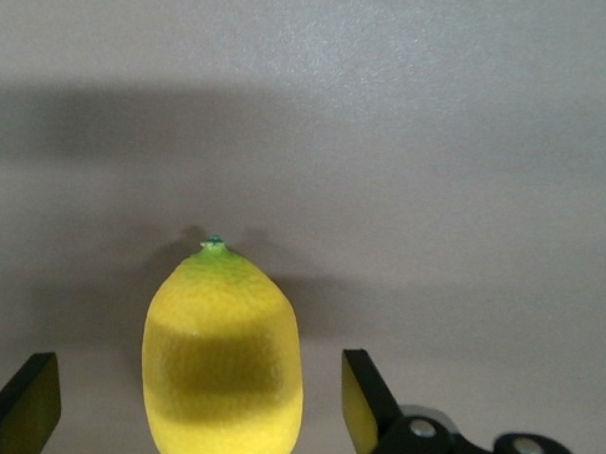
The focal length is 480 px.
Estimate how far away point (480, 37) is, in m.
0.189
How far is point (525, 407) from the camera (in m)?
0.222
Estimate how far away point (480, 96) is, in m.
0.193
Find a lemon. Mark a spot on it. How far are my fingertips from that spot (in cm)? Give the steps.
Where the fingertips would meet: pixel (201, 357), depth ≈ 16.4 cm
Lemon: pixel (220, 345), depth ≈ 16.1 cm
Ahead = object depth − fingertip depth = 16.1 − 16.4 = -0.3 cm
Right of the fingertips ≈ 0.7 cm
Down from the fingertips ≈ -0.5 cm
Straight-line distance = √(ahead² + right² + down²) = √((-0.3)² + 0.7² + (-0.5)²) = 0.9 cm
